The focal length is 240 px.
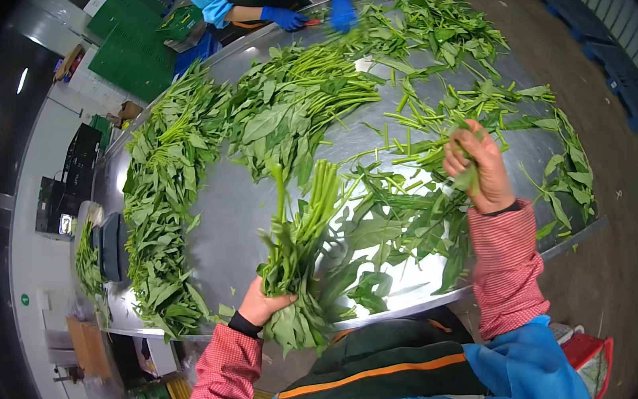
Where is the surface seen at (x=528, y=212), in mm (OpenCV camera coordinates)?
(267, 12, 227)

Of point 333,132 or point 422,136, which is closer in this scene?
point 422,136

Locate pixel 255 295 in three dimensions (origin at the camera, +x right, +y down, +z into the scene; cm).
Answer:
(-11.1, 16.2, 38.4)

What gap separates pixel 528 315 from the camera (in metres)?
0.209

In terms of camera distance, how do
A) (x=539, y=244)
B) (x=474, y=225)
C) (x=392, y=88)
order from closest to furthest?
(x=474, y=225) < (x=539, y=244) < (x=392, y=88)

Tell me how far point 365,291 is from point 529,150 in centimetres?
53.5

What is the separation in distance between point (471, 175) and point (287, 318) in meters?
0.357

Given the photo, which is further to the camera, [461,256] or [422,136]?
[422,136]

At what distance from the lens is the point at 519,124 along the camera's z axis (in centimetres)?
44.8

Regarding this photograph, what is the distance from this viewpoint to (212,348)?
1.037 feet

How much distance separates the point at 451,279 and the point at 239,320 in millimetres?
427

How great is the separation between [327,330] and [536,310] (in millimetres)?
383

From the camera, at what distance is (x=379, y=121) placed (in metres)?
0.578

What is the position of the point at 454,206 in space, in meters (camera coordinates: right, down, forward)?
(0.289, 0.011, 0.465)

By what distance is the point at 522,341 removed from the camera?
0.576ft

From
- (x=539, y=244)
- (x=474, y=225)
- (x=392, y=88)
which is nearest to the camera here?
(x=474, y=225)

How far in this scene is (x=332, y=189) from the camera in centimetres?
34.2

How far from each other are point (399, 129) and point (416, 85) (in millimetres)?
143

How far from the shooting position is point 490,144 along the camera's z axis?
25.3 cm

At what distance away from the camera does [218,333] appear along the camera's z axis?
0.334m

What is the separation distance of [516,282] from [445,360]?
153 mm

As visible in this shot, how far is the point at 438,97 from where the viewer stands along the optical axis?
0.543m

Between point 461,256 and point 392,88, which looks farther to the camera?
point 392,88
